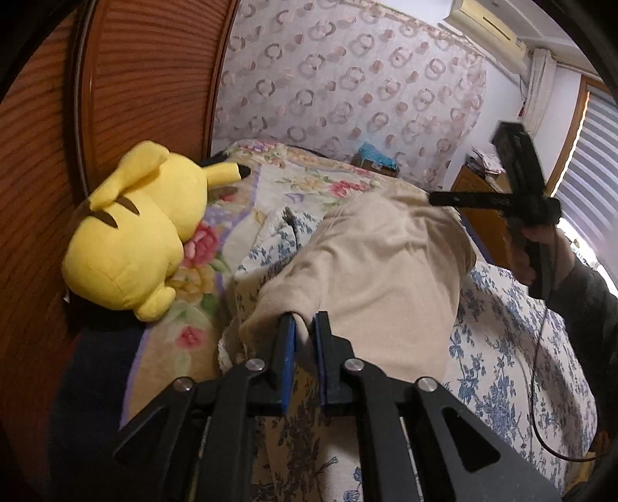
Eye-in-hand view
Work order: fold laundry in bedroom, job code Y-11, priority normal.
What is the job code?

The job code is Y-11.

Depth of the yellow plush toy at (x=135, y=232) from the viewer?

30.9 centimeters

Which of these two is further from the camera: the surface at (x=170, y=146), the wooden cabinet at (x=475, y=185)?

the wooden cabinet at (x=475, y=185)

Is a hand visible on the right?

Yes, a hand is visible on the right side.

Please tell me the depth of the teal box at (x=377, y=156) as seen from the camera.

178.4 centimeters

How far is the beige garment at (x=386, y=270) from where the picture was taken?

16.8 centimeters

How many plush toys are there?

Just one

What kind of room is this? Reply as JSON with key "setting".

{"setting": "bedroom"}

